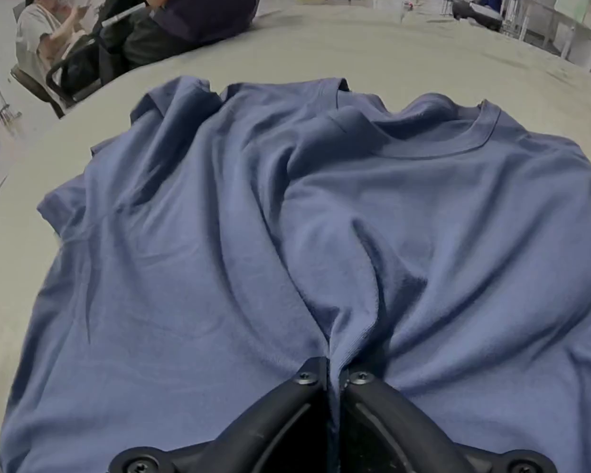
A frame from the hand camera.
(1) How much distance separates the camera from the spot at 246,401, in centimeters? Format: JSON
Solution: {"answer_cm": 10.3}
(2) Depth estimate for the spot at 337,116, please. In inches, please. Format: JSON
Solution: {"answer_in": 6.7}
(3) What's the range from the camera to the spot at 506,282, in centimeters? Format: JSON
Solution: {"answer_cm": 10.7}
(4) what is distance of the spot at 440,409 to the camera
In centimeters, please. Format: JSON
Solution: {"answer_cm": 8.6}
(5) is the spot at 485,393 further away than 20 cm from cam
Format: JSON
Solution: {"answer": false}
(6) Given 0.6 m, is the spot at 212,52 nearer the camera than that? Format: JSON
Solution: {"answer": true}
